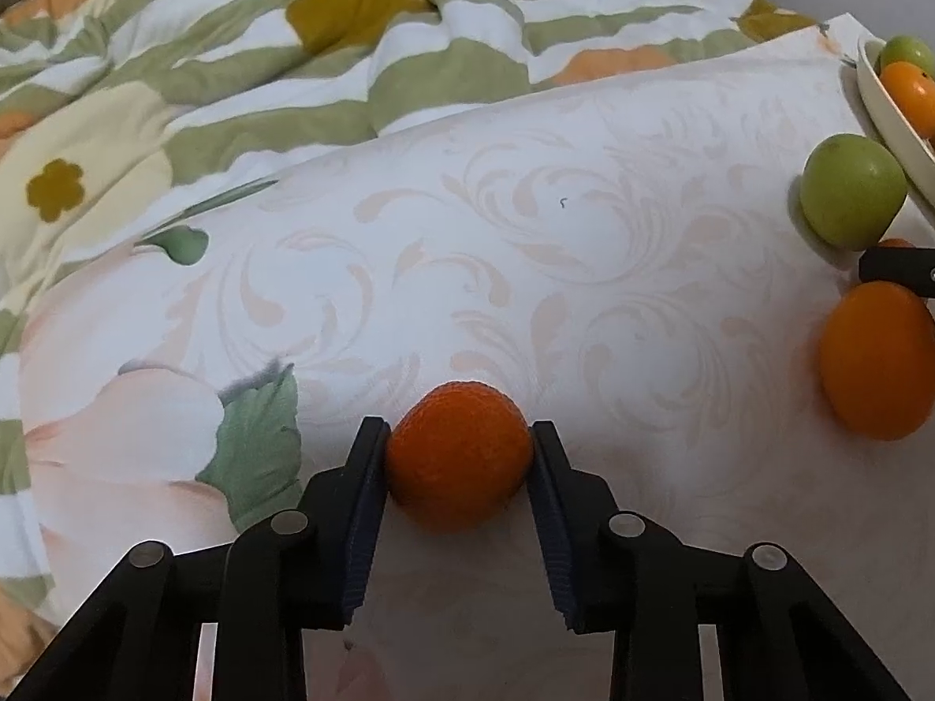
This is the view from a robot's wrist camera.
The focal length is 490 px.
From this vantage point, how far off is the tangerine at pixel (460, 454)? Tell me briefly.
Close to 9.4 centimetres.
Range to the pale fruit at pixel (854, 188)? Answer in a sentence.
It's about 13.8 centimetres away.
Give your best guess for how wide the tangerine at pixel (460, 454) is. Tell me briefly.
3.3 centimetres wide.
